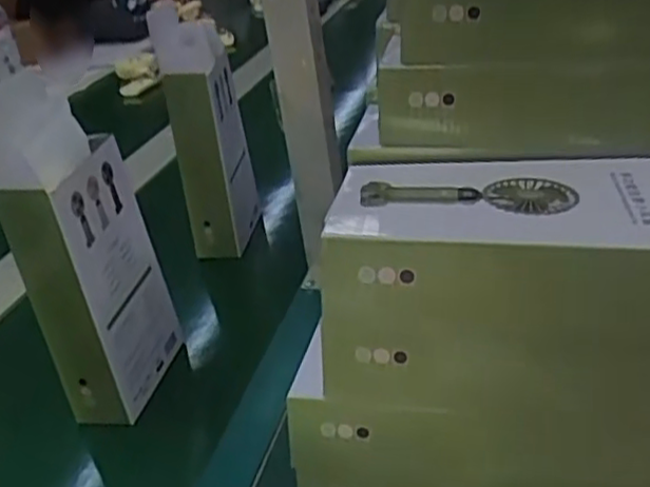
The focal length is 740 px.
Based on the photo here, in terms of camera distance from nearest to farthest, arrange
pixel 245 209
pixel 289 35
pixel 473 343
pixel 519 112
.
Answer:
pixel 473 343 → pixel 519 112 → pixel 289 35 → pixel 245 209

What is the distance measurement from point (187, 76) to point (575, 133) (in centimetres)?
36.4

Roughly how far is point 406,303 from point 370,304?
18 millimetres

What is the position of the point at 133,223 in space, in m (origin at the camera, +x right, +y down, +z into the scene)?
(-0.152, -0.016, 0.601)

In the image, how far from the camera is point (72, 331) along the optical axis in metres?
0.55

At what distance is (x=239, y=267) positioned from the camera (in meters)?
0.81

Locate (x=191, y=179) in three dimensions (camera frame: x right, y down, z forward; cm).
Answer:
(-13.4, -6.4, 75.7)

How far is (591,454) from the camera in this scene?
391 mm

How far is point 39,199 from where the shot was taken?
493 mm

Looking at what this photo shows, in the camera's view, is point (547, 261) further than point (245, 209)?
No

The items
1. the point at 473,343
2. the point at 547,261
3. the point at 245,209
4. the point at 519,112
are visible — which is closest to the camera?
the point at 547,261

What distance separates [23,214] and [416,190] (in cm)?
27.1

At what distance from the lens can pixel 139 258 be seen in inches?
23.85

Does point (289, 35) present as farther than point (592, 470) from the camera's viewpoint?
Yes

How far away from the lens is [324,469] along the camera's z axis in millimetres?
419

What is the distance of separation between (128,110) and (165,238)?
73.8cm

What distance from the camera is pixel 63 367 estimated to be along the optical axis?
572 millimetres

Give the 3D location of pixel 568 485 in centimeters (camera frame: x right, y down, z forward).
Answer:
(13.4, 13.3, 40.5)

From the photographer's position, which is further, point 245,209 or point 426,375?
point 245,209

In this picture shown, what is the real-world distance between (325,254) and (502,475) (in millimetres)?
166

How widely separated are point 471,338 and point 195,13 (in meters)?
1.83

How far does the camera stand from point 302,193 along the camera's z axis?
690mm

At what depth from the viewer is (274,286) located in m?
0.83
